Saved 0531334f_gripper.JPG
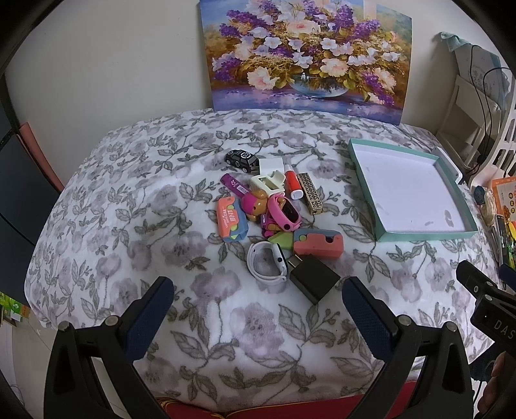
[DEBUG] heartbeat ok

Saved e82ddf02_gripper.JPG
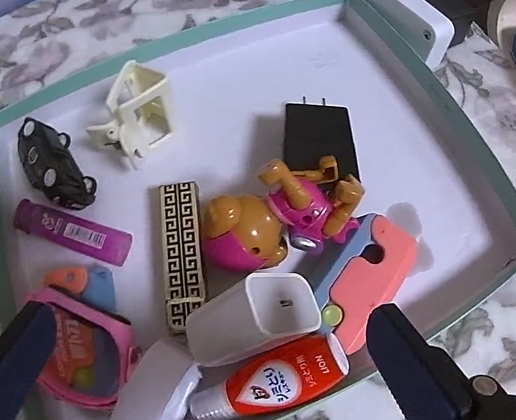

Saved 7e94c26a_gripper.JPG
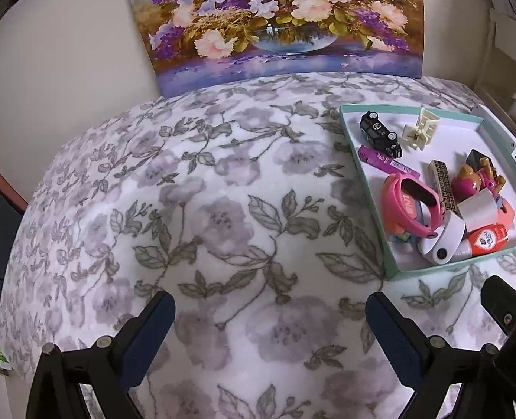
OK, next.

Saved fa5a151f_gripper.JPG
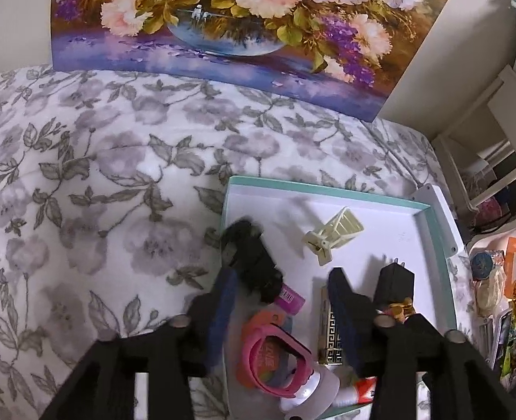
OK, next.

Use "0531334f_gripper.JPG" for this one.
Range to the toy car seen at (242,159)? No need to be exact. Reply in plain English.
The range from the camera to the toy car seen at (242,159) is 35 cm.
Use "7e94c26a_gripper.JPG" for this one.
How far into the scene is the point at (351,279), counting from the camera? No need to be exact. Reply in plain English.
The point at (351,279) is at a depth of 18 cm.
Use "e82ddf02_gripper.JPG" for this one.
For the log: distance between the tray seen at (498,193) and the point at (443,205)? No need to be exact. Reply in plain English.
As the crow flies, the tray seen at (498,193) to the point at (443,205) is 4 cm.
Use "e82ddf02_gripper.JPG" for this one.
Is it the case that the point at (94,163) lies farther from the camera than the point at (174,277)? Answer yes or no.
Yes
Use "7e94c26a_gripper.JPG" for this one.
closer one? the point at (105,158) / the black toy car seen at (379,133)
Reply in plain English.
Between the point at (105,158) and the black toy car seen at (379,133), the one that comes first in depth is the black toy car seen at (379,133).
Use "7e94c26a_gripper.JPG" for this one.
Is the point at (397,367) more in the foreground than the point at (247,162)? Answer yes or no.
Yes
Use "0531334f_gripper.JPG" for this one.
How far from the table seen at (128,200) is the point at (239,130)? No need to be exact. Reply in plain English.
Between the point at (239,130) and the table seen at (128,200), the distance is 30 cm.
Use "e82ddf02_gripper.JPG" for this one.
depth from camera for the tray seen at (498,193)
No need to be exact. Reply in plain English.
The tray seen at (498,193) appears at a camera distance of 20 cm.
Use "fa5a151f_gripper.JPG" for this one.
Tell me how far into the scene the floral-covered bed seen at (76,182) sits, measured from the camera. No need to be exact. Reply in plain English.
Along the camera's viewing axis, the floral-covered bed seen at (76,182) is 22 cm out.
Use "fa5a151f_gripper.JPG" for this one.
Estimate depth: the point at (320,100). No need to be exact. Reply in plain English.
The point at (320,100) sits 37 cm from the camera.
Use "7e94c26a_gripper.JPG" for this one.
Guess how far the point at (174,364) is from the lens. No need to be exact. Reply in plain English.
The scene depth at the point at (174,364) is 17 cm.
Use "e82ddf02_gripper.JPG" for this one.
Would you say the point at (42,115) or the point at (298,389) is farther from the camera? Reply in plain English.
Checking the point at (42,115) against the point at (298,389), the farther from the camera turns out to be the point at (42,115).
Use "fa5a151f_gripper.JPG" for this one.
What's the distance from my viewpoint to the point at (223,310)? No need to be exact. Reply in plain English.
The image puts the point at (223,310) at a depth of 9 cm.
